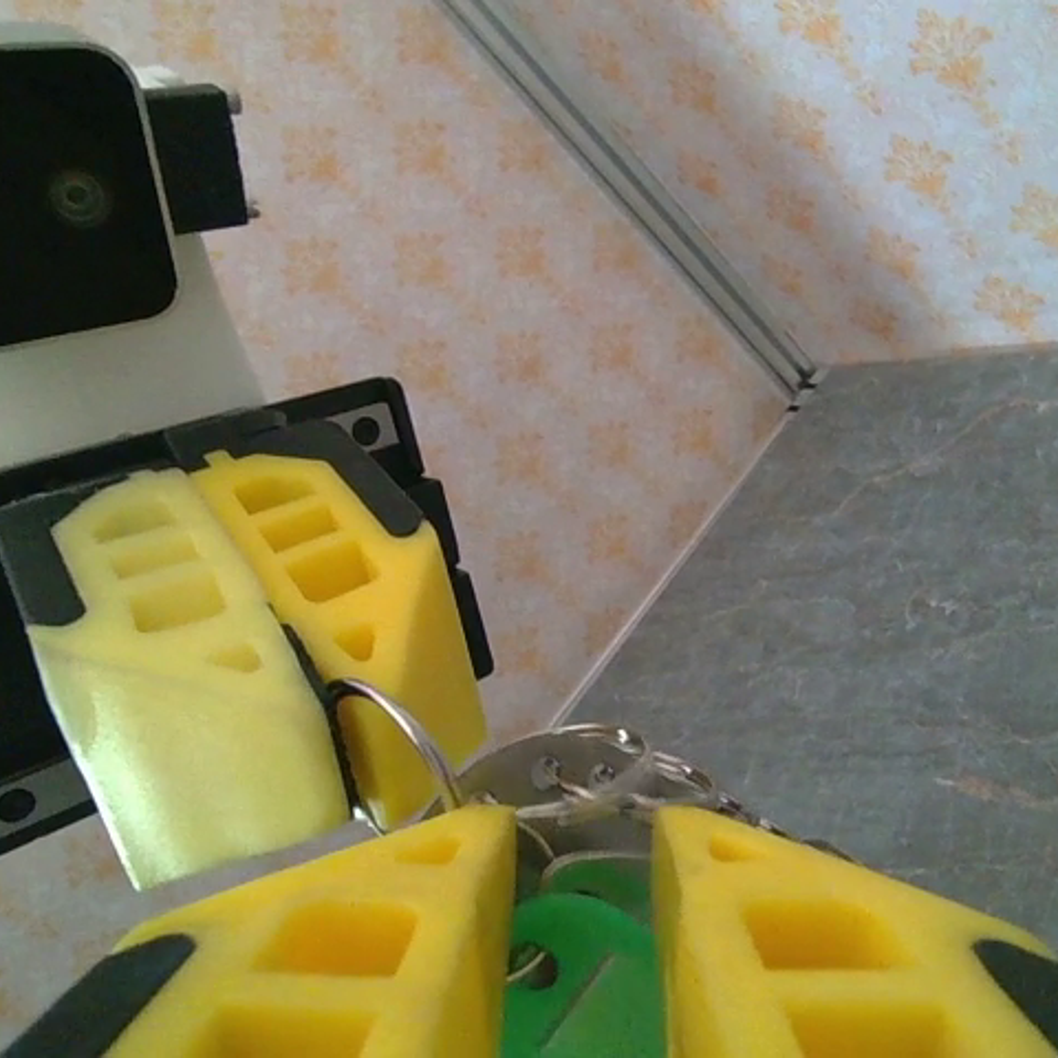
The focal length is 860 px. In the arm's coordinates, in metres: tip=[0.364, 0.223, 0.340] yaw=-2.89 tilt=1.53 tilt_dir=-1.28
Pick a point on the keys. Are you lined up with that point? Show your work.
Keys: at (576, 776)
Going straight down, the gripper lands at: (603, 861)
Offset right in the picture ≈ -0.003 m
Offset up in the picture ≈ 0.013 m
Picture right, in the arm's axes = (cos(yaw), sin(yaw)) = (cos(-2.89), sin(-2.89)) = (-0.969, -0.249)
Picture up, in the arm's axes = (-sin(yaw), cos(yaw)) = (0.249, -0.969)
Move = offset right × picture right + offset up × picture up = -0.003 × (-0.969, -0.249) + 0.013 × (0.249, -0.969) = (0.006, -0.012) m
Goal = tip + move = (0.364, 0.223) + (0.006, -0.012) = (0.370, 0.211) m
Length of the move = √(0.006² + (-0.012)²) = 0.013 m
Lined up (within 0.02 m)? 0.013 < 0.02, so yes
